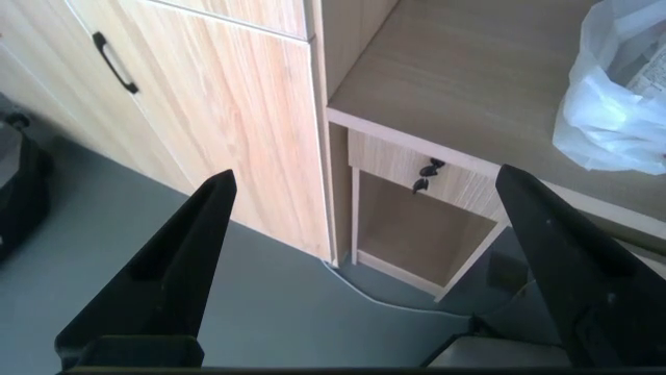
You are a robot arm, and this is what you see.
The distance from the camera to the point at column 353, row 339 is 101.8 centimetres.
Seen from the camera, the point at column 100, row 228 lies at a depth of 118.4 centimetres.
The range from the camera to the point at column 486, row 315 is 103.9 centimetres.
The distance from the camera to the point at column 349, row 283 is 109.6 centimetres.
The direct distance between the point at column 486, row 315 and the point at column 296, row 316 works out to 57.2 centimetres.
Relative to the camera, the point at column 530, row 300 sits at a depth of 105.6 centimetres.
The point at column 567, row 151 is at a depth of 44.3 centimetres.
